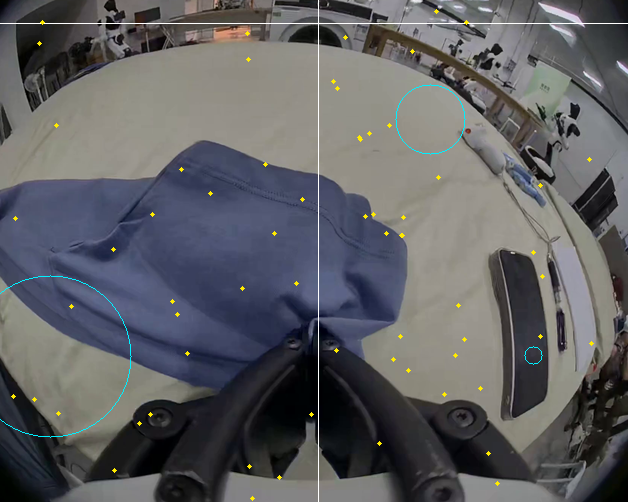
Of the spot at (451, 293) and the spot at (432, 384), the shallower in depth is the spot at (432, 384).
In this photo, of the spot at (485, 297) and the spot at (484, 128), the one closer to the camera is the spot at (485, 297).
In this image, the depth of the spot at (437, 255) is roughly 154mm.
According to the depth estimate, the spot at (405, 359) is 113mm from the camera.
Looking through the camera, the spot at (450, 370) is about 111mm away.
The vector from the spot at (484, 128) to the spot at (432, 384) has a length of 427mm.
